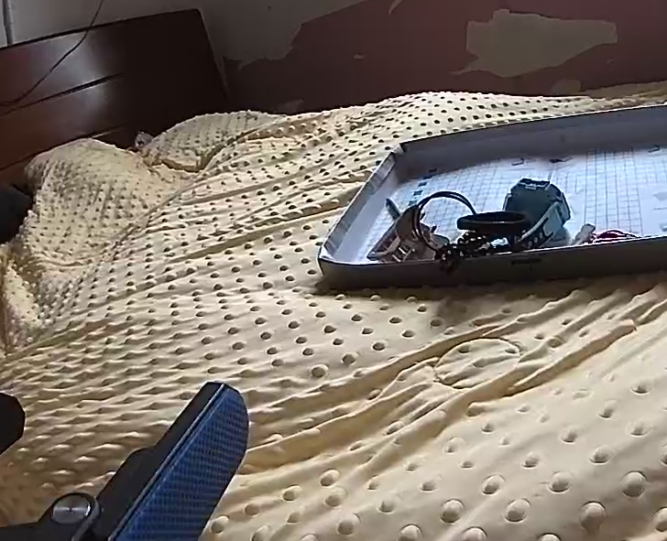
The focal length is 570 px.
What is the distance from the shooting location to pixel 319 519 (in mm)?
252

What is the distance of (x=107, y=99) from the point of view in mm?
1437

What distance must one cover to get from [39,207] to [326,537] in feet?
2.737

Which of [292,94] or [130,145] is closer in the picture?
[130,145]

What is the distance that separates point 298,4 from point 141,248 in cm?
117.4

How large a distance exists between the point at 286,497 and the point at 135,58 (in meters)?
1.529

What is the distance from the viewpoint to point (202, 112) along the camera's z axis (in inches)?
67.07

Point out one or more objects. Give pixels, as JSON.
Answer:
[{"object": "black ring-shaped bangle", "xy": [494, 221]}]

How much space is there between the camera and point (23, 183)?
1.032 m

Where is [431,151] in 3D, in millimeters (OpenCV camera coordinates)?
(113, -138, 639)

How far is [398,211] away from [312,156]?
29.9cm

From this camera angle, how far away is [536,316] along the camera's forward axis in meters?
0.351

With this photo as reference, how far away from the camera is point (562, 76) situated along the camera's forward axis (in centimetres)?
120.1

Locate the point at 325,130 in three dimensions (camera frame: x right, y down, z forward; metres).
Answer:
(-0.017, -0.224, 0.896)

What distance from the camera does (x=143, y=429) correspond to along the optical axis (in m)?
0.350

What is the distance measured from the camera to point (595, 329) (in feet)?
1.055

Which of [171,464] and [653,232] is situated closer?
[171,464]
